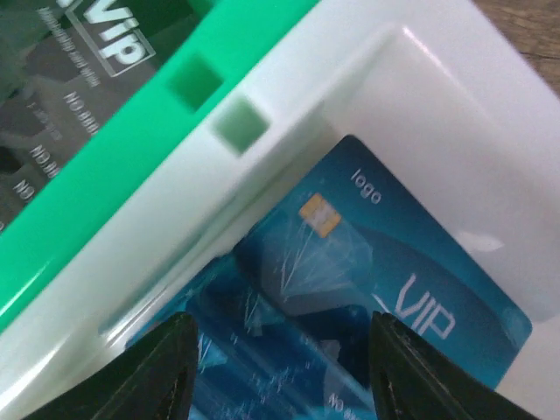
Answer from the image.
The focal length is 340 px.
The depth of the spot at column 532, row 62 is 124 millimeters.
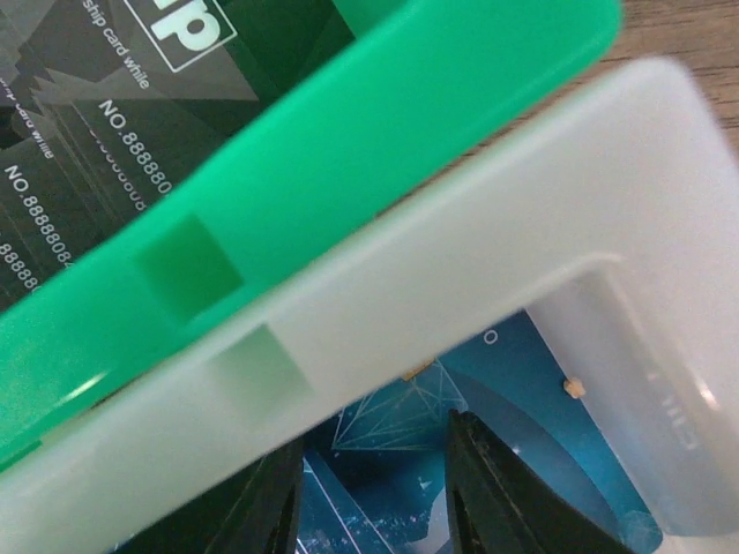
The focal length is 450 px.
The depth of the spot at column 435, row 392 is 107 millimeters.
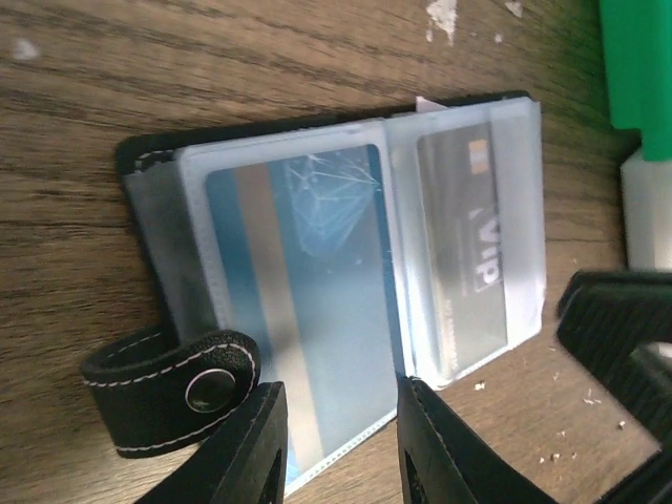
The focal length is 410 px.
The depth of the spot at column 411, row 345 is 135 millimeters.
